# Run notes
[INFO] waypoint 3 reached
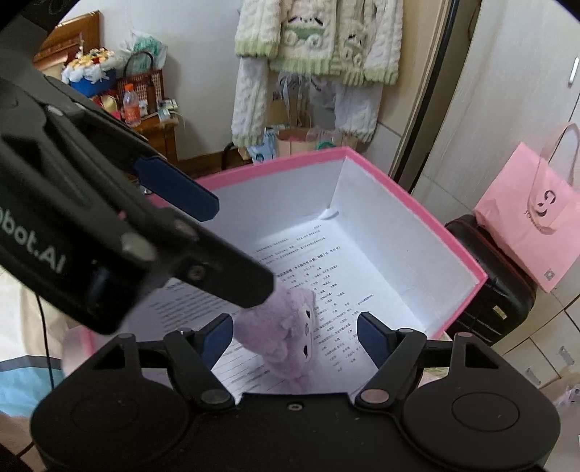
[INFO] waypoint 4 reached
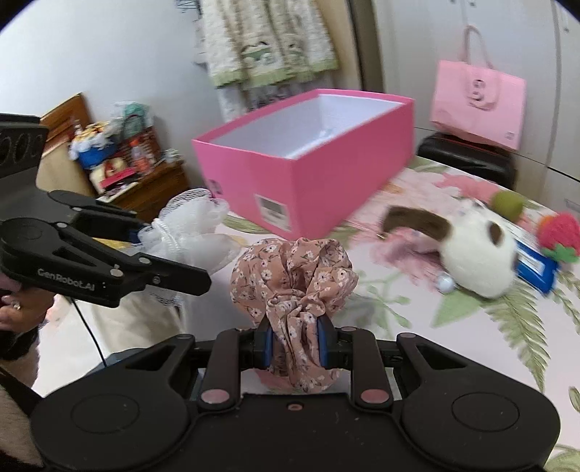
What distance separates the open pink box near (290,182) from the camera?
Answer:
0.233m
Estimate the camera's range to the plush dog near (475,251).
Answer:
0.179m
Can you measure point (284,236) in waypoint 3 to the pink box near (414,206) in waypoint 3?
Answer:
0.155m
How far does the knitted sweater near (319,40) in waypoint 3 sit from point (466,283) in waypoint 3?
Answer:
0.764m
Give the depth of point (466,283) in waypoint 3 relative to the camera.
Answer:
0.208m
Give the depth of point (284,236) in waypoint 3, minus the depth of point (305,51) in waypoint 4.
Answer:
-0.585m
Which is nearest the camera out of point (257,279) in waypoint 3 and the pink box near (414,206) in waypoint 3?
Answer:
Point (257,279) in waypoint 3
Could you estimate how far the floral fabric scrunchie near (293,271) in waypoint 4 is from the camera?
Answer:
0.138m
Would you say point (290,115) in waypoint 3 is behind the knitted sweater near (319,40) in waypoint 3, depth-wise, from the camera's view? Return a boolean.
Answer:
True
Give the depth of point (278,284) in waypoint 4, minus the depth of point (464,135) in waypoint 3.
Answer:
-0.499m
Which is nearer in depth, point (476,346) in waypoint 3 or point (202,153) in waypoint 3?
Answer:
Point (476,346) in waypoint 3
